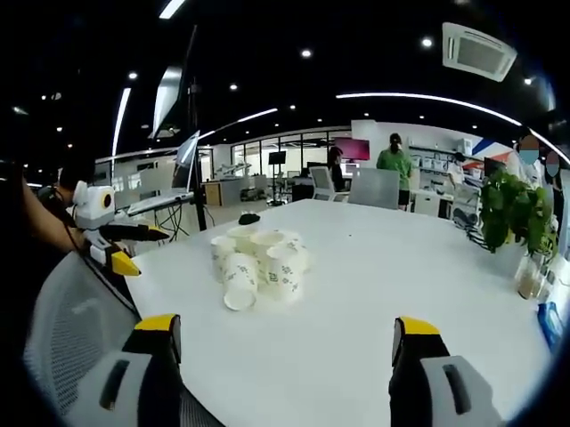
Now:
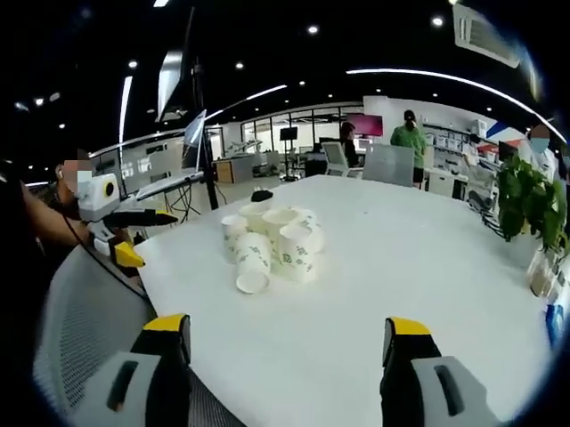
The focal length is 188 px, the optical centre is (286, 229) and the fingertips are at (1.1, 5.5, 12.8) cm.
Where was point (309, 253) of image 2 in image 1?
[295, 272]
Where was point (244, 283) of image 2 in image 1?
[231, 300]
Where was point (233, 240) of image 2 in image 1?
[221, 260]
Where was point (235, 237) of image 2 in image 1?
[223, 257]
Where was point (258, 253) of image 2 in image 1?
[246, 272]
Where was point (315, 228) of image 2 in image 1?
[301, 249]
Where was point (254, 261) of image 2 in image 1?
[241, 279]
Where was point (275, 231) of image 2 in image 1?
[262, 252]
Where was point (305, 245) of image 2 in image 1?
[290, 265]
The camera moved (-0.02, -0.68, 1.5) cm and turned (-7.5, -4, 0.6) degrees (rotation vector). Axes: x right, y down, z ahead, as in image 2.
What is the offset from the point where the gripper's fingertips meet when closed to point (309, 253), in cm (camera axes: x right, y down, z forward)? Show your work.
Same point in image 1: (295, 272)
Lens distortion: small
Corrected for the turn = (295, 272) rotated by (7.5, 4, -0.6) degrees = (308, 247)
Disparity in y = 247 - 253 = -6 px, too small to triangulate
Depth by eye ≈ 29.5 cm
Right of the camera = (x - centre x) × depth / focal length = (309 - 286) × 29.5 / 188 = 3.6 cm
Down from the camera = (y - centre y) × depth / focal length = (253 - 229) × 29.5 / 188 = 3.8 cm
Offset = (right, down, depth) - fingertips = (3.6, 3.8, 29.5) - (1.1, 5.5, 12.8) = (2.5, -1.7, 16.7) cm
Would the fingertips close on that exact spot? no
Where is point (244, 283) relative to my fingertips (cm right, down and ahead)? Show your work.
Same point in image 1: (231, 300)
Lens distortion: too large to triangulate
Depth by eye ≈ 28.1 cm
Right of the camera ≈ -6.5 cm
Down from the camera ≈ 8.5 cm
Offset = (right, down, depth) - fingertips = (-6.5, 8.5, 28.1) - (1.1, 5.5, 12.8) = (-7.6, 3.0, 15.3) cm
Would the fingertips close on that exact spot? no
